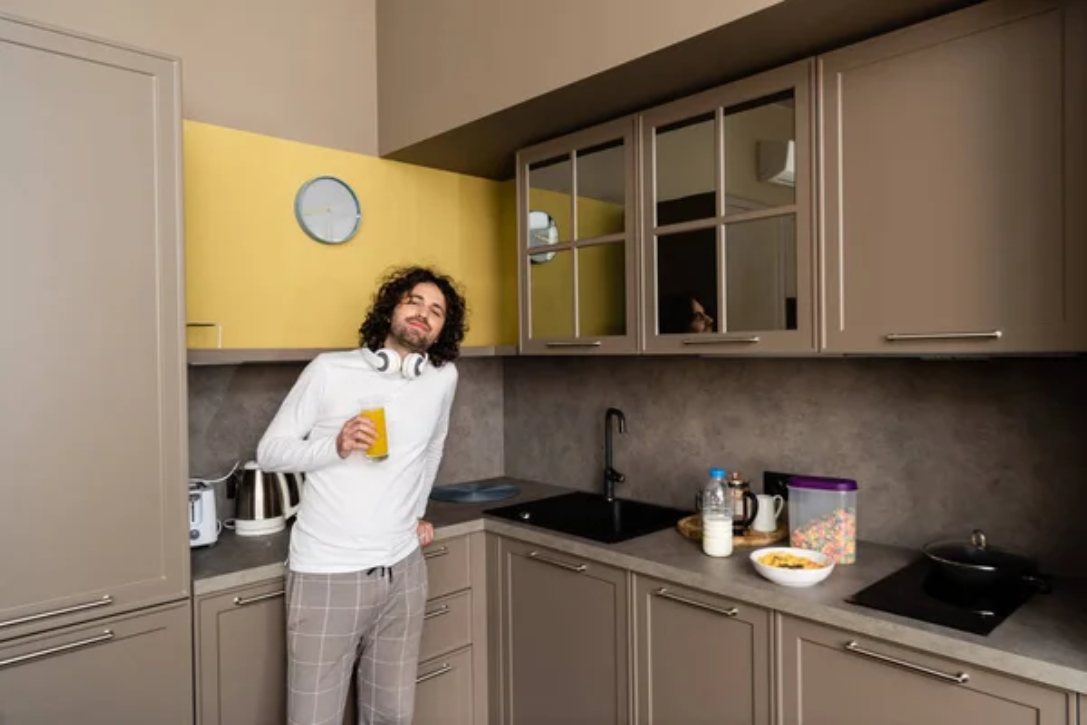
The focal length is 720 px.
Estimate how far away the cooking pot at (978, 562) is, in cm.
166.9
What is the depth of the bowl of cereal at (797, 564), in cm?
179.0
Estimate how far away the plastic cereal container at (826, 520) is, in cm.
195.3
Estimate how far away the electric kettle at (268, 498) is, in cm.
235.5
